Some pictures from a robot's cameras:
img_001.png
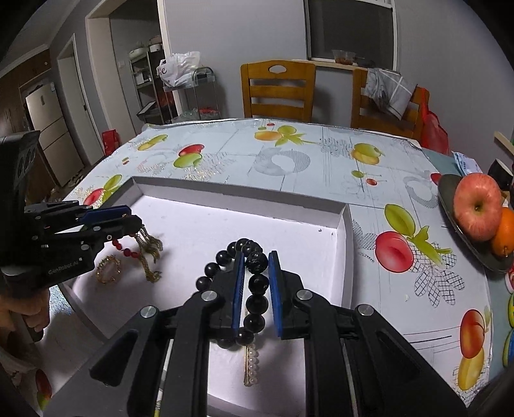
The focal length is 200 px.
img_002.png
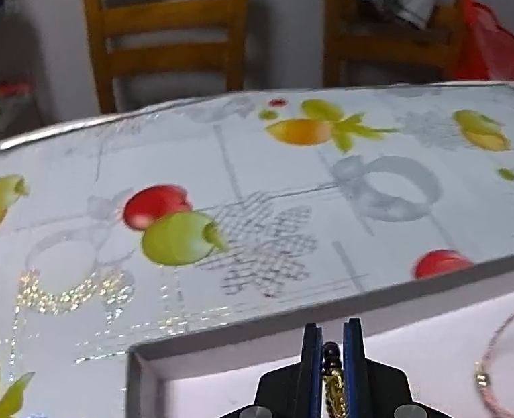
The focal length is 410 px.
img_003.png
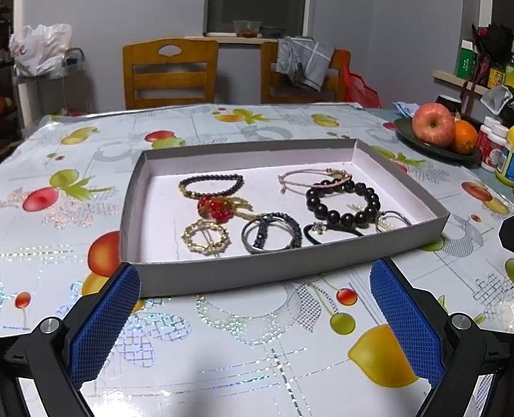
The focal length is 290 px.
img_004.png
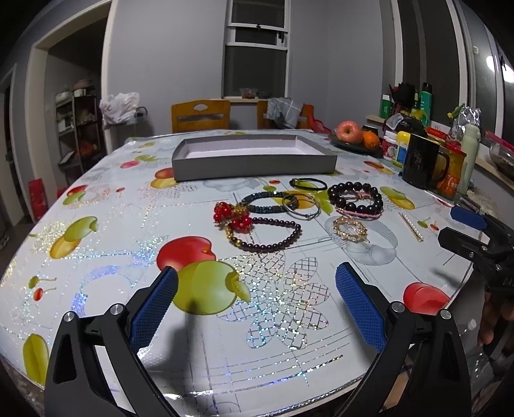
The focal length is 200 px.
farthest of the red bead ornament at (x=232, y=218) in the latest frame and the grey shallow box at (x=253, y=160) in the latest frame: The grey shallow box.
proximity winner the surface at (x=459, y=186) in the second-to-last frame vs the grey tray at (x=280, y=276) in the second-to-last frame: The grey tray at (x=280, y=276) in the second-to-last frame.
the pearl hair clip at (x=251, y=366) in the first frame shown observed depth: 11.2 cm.
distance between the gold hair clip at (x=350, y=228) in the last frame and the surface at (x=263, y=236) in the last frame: 10.0 cm.
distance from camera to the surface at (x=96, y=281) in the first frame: 16.7 cm.
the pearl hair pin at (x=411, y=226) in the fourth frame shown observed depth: 20.9 cm.
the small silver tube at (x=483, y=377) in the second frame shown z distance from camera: 18.4 cm.
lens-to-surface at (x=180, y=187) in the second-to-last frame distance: 31.2 cm.
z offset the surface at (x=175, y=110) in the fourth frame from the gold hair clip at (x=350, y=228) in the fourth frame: 95.3 cm.
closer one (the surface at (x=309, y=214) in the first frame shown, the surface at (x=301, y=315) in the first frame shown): The surface at (x=301, y=315) in the first frame shown.
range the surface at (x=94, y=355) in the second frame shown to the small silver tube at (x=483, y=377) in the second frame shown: 21.7 cm.
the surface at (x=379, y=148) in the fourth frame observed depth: 55.4 cm.
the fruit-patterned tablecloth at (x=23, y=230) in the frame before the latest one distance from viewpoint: 23.2 cm.
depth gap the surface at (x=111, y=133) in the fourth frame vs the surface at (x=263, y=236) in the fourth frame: 96.7 cm.
